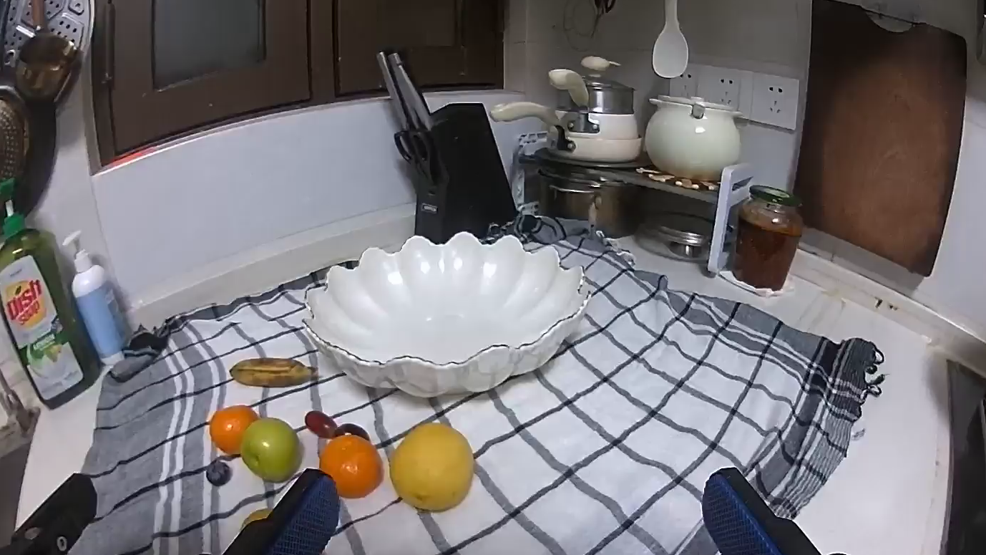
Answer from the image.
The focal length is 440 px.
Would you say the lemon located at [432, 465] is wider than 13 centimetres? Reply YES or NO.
NO
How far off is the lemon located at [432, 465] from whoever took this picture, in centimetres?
About 26.5 centimetres
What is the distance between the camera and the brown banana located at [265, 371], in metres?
About 0.381 metres
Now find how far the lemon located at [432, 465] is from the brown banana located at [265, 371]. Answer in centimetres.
About 23.2 centimetres
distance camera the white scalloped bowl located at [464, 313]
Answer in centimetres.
About 51.0 centimetres
